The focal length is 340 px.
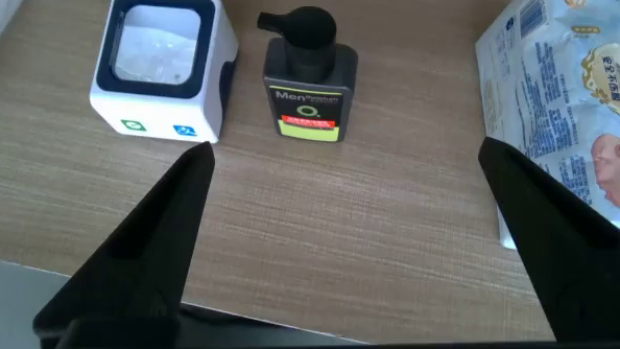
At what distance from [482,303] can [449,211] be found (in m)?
0.08

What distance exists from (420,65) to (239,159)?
0.21 meters

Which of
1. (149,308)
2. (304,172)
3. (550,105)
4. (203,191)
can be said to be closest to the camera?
(149,308)

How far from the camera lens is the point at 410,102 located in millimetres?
329

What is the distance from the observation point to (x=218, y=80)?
0.968 ft

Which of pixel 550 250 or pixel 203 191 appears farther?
pixel 203 191

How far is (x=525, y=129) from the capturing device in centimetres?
25.8

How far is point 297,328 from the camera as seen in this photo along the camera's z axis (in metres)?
0.28

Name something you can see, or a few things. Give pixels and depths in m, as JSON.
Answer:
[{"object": "scanner", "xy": [163, 70], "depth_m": 0.272}, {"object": "pack", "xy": [579, 106], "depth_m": 0.215}, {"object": "bottle", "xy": [309, 80], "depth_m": 0.223}, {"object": "counter", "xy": [381, 222], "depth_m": 0.300}]

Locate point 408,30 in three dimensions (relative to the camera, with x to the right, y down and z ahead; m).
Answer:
(0.104, -0.152, 0.349)

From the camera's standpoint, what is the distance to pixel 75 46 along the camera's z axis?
342 millimetres

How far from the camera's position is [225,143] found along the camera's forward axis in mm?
317

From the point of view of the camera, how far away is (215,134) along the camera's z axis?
0.987ft

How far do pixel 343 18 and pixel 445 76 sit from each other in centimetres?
12.3

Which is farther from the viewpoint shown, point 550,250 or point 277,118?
point 277,118

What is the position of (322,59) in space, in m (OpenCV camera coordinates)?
(0.007, -0.070, 0.203)

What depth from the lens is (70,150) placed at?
0.31 meters

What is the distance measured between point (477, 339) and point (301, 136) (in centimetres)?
22.5
